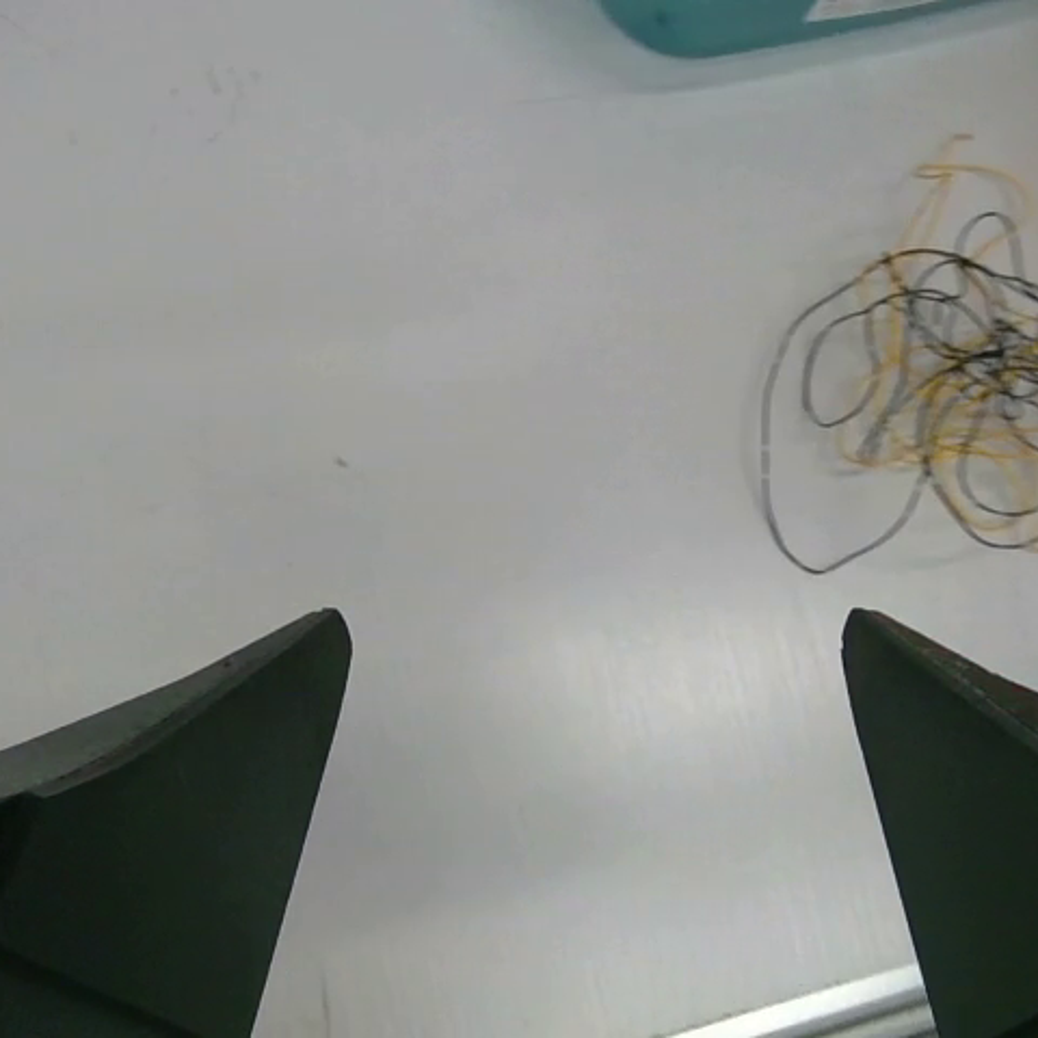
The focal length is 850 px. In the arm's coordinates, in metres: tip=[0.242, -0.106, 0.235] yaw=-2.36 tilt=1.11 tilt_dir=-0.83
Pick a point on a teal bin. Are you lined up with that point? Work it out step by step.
Teal bin: pixel (686, 31)
Where the gripper would land if lowered straight down: (556, 685)
Gap right in the picture ≈ 0.062 m
Gap up in the picture ≈ 0.322 m
Picture right, in the arm's axes = (cos(yaw), sin(yaw)) = (cos(-2.36), sin(-2.36)) = (-0.710, -0.704)
Picture up, in the arm's axes = (-sin(yaw), cos(yaw)) = (0.704, -0.710)
Move = gap right · picture right + gap up · picture up = 0.062 · (-0.710, -0.704) + 0.322 · (0.704, -0.710) = (0.183, -0.272) m
New position = tip + move = (0.242, -0.106) + (0.183, -0.272) = (0.425, -0.378) m
Length of the move = √(0.183² + (-0.272)²) = 0.328 m
Lined up (within 0.02 m)? 0.328 ≥ 0.02, so no
